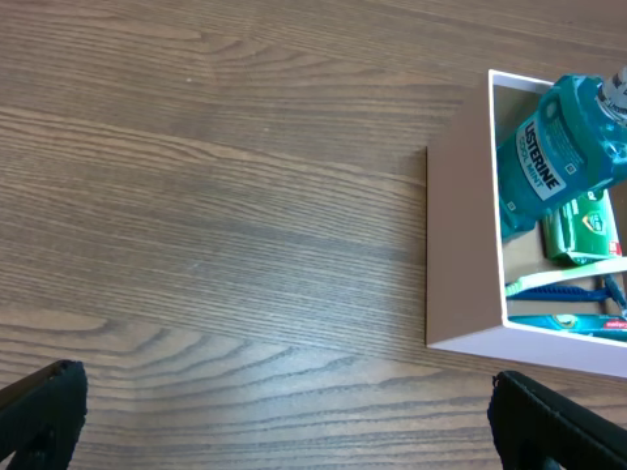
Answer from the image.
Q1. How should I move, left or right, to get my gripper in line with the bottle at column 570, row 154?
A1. Right

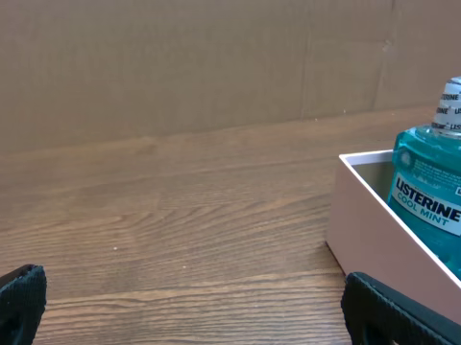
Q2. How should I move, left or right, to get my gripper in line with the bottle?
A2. Right

